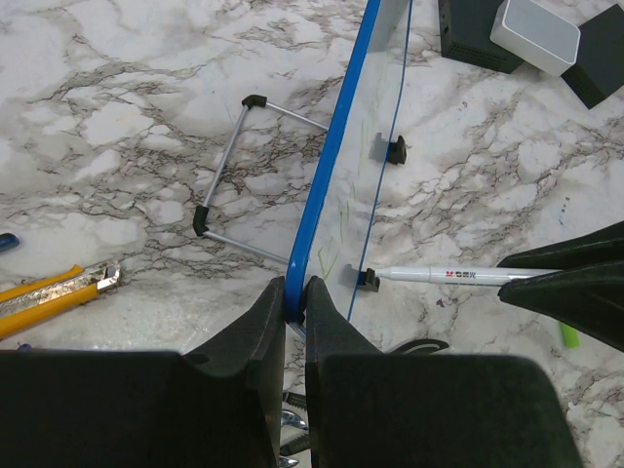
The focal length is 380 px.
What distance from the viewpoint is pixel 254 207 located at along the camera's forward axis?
352mm

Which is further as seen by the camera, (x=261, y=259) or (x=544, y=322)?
(x=544, y=322)

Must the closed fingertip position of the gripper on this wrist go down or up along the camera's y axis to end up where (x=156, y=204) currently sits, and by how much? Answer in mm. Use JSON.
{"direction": "up", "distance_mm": 49}

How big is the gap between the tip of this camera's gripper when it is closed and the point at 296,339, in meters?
0.191

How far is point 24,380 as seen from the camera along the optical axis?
0.109ft

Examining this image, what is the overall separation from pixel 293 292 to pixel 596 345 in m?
0.424

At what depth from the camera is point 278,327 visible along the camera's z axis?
4.02 inches

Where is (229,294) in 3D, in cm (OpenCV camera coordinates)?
(-7.3, 4.8, 32.4)

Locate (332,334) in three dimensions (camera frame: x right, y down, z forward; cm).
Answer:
(0.4, 2.3, 9.0)

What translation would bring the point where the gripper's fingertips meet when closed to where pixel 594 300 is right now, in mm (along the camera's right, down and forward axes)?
(143, 11, 35)

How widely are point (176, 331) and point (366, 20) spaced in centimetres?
25.8

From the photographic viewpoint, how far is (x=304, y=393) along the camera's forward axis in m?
0.046

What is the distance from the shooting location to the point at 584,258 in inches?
7.40

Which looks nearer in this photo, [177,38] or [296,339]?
[296,339]

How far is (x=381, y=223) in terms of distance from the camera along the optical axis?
38.0cm

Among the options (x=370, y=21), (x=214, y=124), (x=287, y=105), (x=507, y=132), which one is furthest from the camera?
(x=507, y=132)

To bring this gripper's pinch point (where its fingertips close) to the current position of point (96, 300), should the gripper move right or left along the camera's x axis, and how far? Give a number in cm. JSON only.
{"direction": "left", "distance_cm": 16.6}

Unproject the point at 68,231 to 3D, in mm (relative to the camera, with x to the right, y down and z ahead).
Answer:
(-200, -6, 308)

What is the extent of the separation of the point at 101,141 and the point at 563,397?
0.500 meters

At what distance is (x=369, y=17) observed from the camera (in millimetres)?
168

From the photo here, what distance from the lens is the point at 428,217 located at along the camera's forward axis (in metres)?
0.395

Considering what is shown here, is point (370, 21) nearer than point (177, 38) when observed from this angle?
Yes

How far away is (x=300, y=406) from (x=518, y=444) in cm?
29.9

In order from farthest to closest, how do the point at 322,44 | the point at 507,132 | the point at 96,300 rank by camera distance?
the point at 507,132 → the point at 322,44 → the point at 96,300

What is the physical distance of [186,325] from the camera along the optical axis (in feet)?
1.015

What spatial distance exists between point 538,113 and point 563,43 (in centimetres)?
8.2

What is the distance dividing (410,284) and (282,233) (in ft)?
0.438
